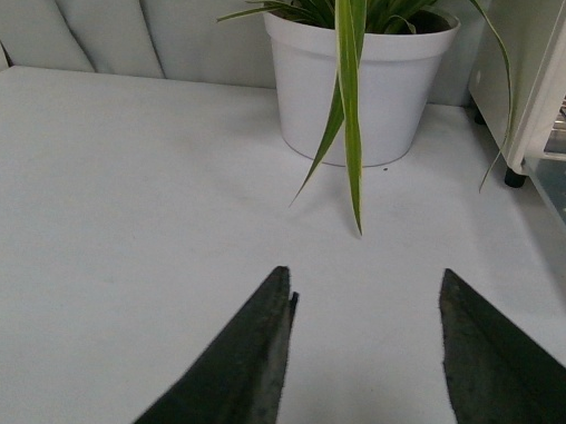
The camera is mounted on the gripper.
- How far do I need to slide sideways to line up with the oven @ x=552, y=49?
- Best guess: 16.6 centimeters right.
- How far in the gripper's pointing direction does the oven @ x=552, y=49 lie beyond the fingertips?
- 26.3 centimeters along the approach axis.
